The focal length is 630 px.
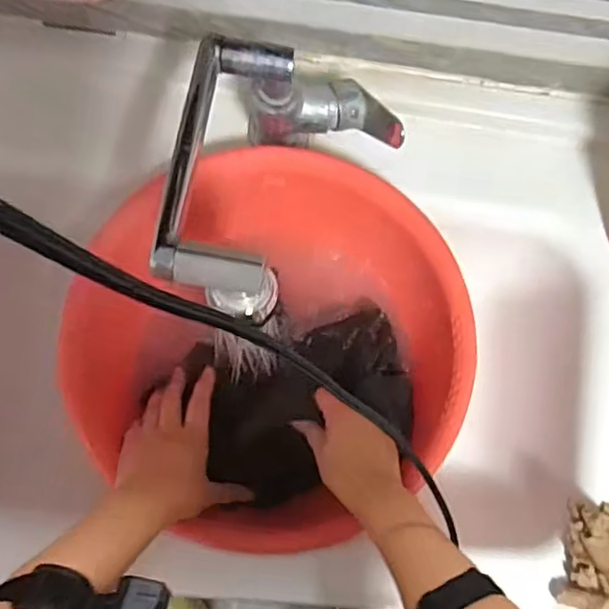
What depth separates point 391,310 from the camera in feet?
2.143

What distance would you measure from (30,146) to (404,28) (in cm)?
35.9

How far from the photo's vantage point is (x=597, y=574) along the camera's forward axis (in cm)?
50.7

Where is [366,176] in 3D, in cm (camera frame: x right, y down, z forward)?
(6.2, -11.5, 60.2)

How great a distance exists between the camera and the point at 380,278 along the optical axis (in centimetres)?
64.7

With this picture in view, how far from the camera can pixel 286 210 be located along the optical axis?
25.32 inches

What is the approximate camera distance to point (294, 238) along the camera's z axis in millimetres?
661

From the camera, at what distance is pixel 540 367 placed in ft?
2.115

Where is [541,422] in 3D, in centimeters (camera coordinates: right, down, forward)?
(25.2, 12.6, 62.7)

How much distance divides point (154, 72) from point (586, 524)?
579mm

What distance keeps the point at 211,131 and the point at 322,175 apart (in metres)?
0.111

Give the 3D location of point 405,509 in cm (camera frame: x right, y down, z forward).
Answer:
(7.8, 15.6, 45.1)

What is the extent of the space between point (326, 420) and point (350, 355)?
0.379 ft

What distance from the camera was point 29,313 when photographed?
0.710 meters

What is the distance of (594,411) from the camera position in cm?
57.7

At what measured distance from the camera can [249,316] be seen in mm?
442

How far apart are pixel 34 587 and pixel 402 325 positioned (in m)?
0.409
